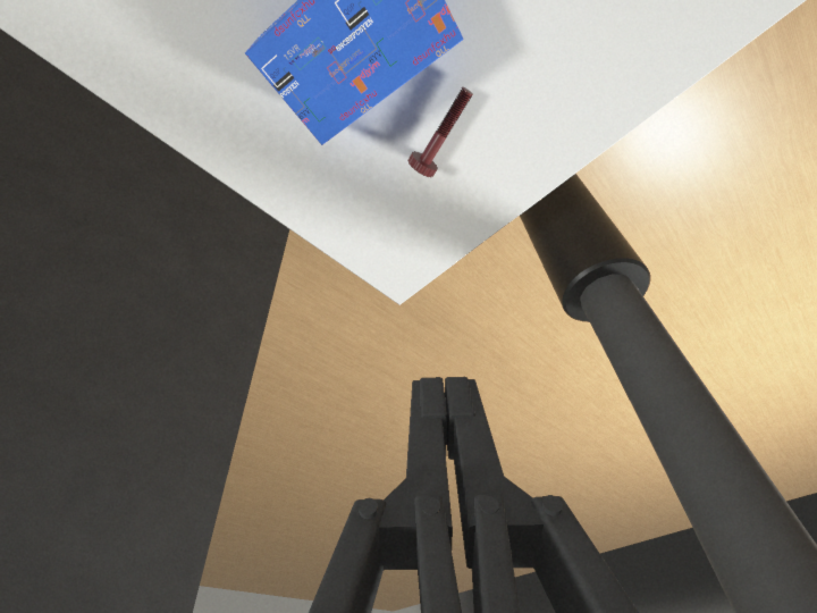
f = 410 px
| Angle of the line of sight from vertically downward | 44 deg |
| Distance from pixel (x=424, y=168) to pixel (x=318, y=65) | 10.6 cm |
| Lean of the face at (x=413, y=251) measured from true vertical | 90 deg |
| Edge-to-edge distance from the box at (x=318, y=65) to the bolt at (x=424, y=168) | 3.4 cm |
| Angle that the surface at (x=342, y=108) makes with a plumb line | 90 deg |
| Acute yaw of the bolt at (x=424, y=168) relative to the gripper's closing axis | 59 deg |
